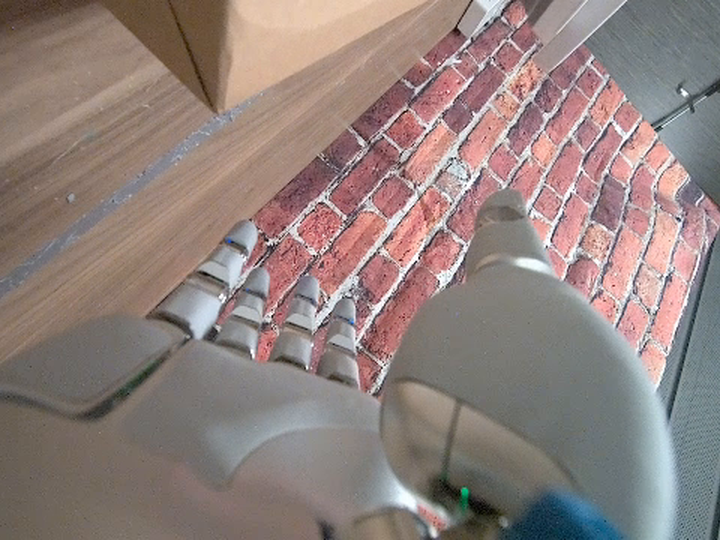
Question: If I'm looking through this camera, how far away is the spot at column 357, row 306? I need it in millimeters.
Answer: 588 mm.

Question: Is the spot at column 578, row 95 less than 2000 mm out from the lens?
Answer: Yes.

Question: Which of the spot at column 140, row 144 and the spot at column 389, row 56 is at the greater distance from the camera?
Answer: The spot at column 389, row 56.

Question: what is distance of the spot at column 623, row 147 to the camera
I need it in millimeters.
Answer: 972 mm.

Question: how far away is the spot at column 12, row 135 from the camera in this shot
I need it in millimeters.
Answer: 161 mm.

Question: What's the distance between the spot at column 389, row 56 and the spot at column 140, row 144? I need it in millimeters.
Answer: 486 mm.

